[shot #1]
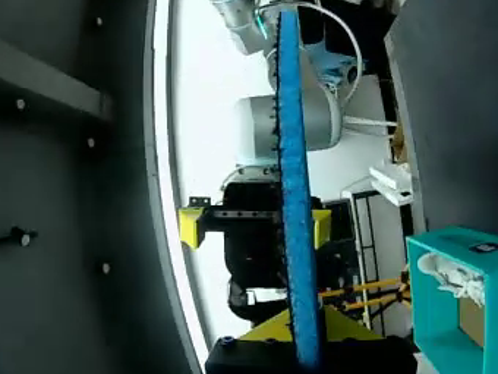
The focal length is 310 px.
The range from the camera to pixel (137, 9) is 3.21m.
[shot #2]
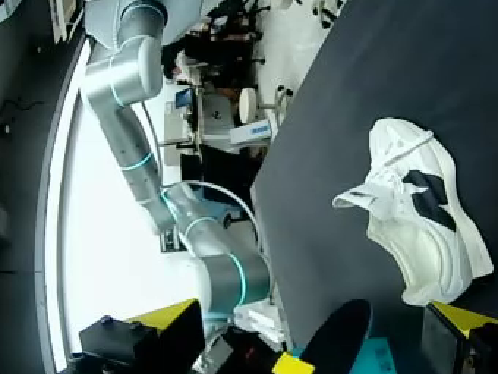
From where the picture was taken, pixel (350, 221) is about 0.61m away.
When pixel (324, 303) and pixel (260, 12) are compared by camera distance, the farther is pixel (260, 12).
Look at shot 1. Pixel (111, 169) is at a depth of 3.23m.
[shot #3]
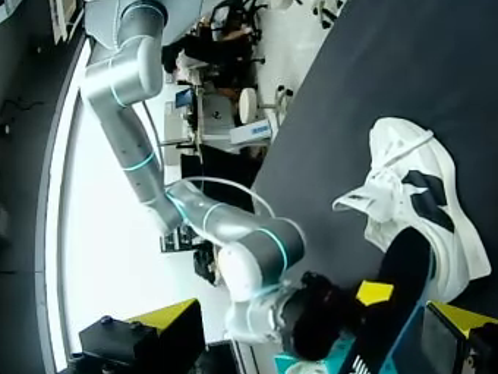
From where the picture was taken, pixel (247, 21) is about 3.58m away.
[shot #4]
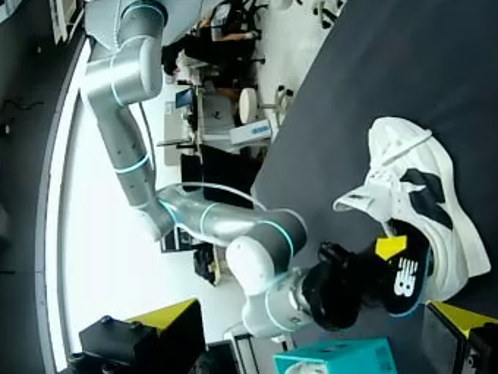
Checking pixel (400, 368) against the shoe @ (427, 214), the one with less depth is the shoe @ (427, 214).
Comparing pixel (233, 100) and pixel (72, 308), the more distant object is pixel (233, 100).
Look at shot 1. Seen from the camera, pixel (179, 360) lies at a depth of 3.13m.
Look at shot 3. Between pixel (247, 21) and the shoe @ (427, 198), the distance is 3.90m.
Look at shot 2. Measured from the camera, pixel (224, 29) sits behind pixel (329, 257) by 2.80m.
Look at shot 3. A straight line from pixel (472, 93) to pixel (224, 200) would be 2.13m long.
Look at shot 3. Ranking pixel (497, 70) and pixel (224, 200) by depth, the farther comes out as pixel (224, 200).
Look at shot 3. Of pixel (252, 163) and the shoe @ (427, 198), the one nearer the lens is the shoe @ (427, 198).
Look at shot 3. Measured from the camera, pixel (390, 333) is 0.26m away.
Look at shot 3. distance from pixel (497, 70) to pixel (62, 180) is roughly 4.21m
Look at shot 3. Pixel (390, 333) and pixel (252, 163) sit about 2.44m from each other.
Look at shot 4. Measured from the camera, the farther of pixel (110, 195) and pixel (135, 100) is pixel (110, 195).
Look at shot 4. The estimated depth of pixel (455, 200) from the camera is 0.34m.
